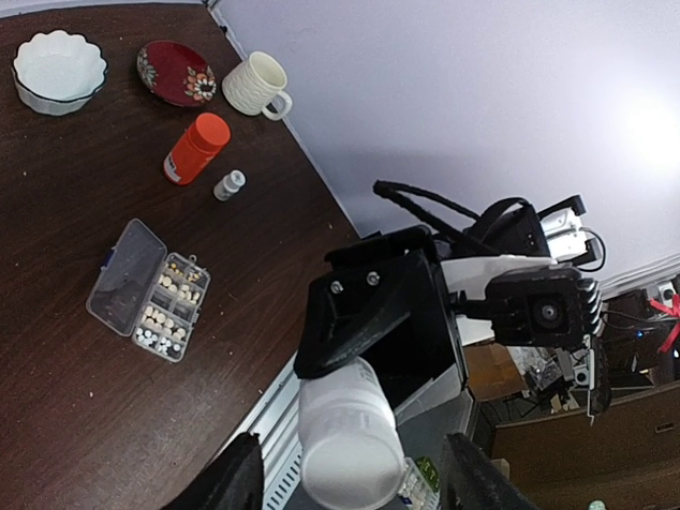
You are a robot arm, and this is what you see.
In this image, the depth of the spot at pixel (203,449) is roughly 37.2 centimetres.
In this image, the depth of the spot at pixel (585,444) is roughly 205.6 centimetres.
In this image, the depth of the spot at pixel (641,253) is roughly 57.0 centimetres.
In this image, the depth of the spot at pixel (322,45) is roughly 67.0 centimetres.
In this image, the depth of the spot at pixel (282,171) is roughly 66.5 centimetres.
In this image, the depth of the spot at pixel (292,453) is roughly 45.9 centimetres.
